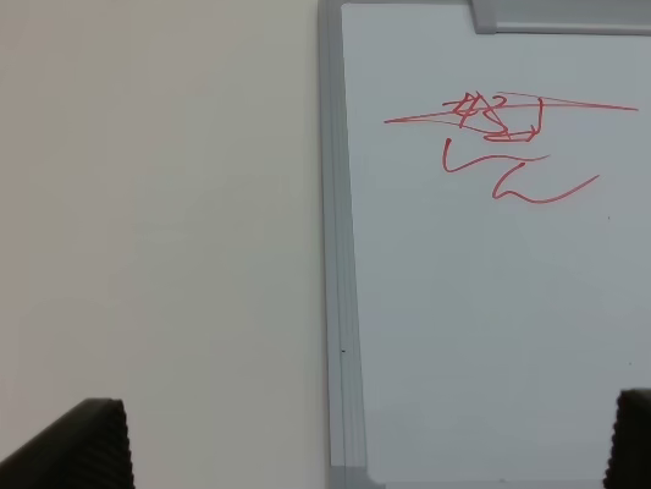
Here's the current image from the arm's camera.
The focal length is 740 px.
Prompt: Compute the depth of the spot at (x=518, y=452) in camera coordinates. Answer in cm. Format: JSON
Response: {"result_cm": 36.7}

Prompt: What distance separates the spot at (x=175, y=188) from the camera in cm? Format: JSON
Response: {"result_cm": 45.6}

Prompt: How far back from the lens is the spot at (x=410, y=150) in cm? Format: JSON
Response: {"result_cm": 48.2}

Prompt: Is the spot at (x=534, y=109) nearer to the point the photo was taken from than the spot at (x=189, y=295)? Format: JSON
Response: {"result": false}

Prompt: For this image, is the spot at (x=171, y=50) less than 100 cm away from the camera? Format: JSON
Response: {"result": true}

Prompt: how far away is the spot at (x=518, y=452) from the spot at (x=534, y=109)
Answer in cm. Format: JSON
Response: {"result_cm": 24.6}

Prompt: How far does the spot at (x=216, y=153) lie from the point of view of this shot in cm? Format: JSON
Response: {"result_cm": 47.5}

